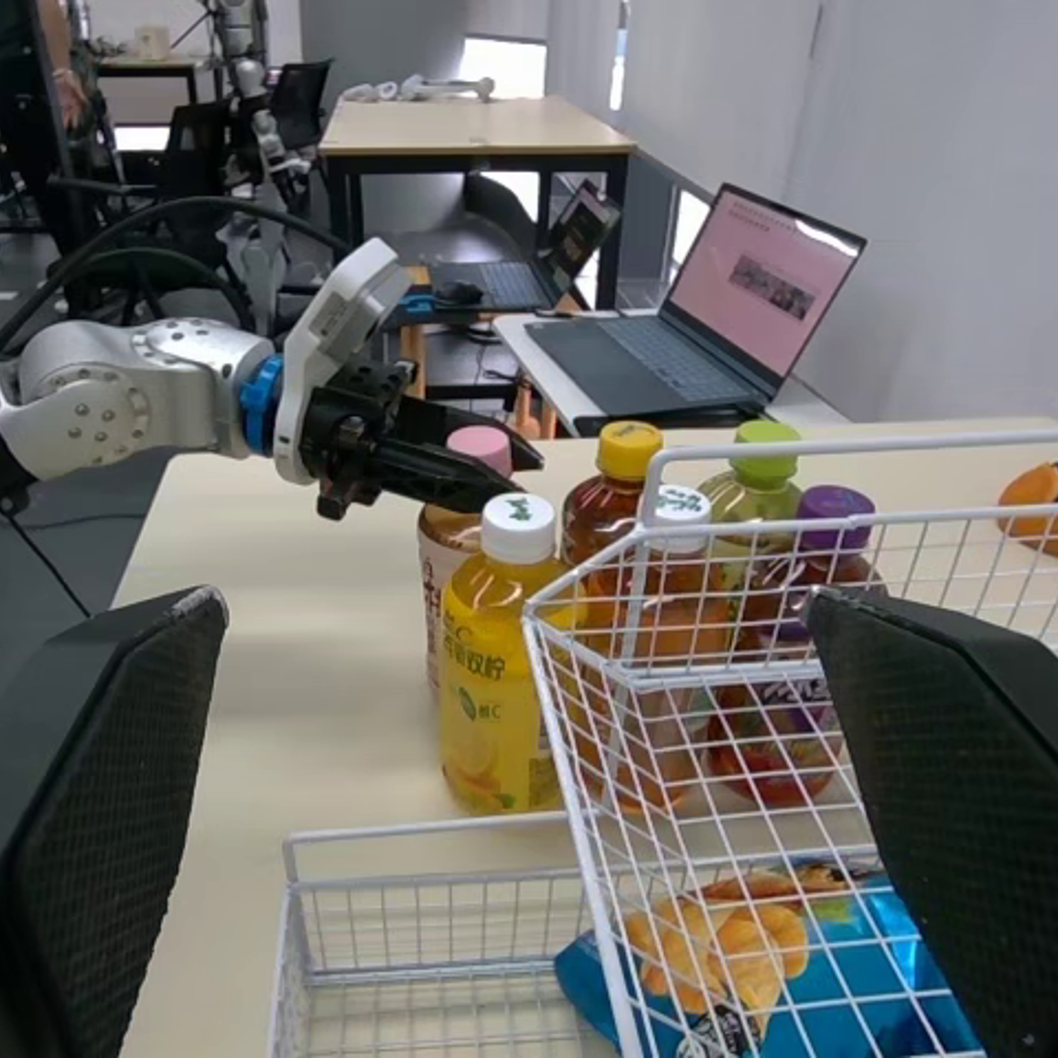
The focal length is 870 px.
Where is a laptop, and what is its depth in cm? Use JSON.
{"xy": [763, 274], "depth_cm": 112.0}
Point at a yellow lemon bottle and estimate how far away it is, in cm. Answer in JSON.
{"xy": [499, 765], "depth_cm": 37.9}
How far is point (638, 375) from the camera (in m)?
1.11
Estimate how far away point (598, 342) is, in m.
1.20
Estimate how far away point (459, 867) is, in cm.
38.5
